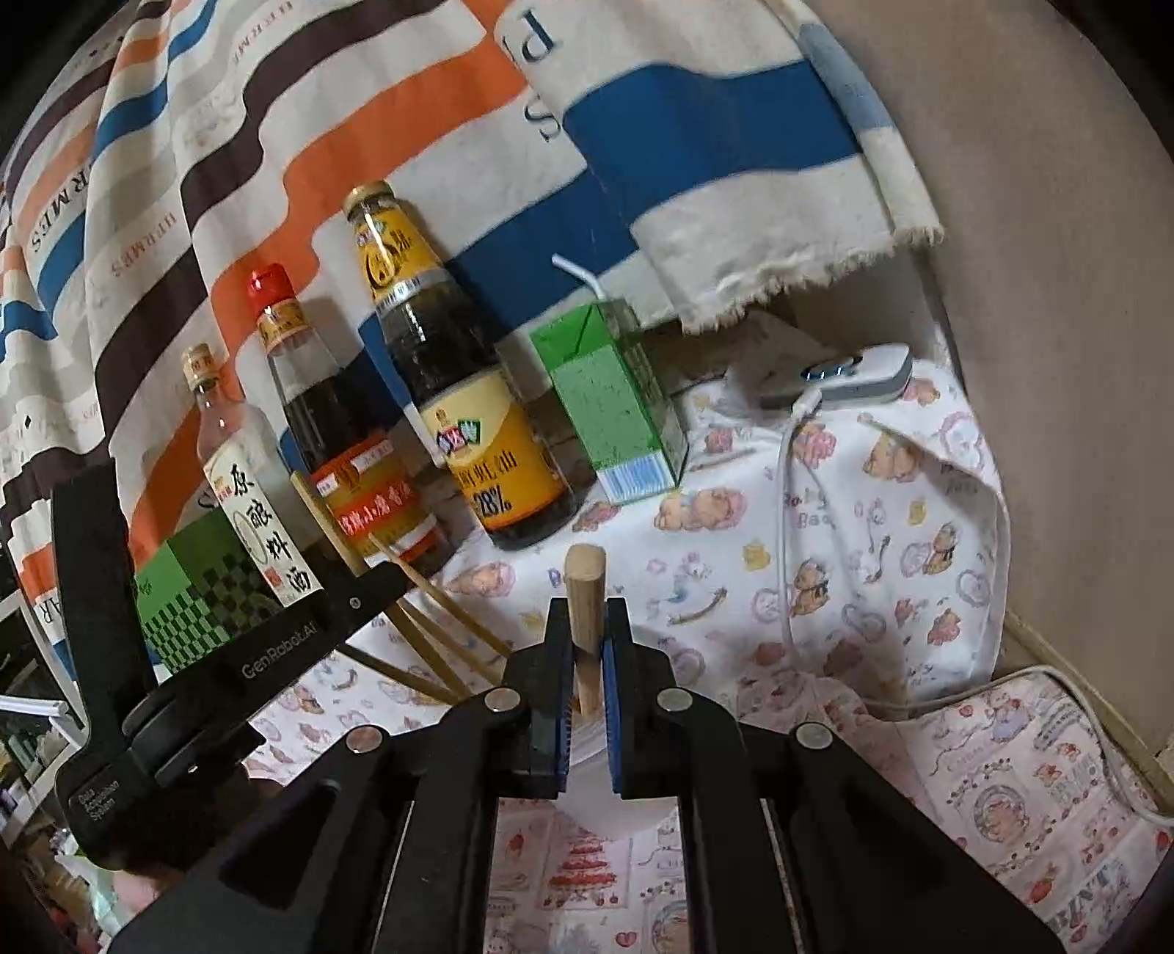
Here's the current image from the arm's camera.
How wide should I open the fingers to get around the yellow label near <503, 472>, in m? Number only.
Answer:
0.052
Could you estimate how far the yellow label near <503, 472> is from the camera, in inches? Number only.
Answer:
9.7
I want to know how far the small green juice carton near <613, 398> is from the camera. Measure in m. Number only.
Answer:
0.227
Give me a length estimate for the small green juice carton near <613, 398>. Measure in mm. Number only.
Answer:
108
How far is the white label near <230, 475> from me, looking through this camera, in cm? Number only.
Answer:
26.6
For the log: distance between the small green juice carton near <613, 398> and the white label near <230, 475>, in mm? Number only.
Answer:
293
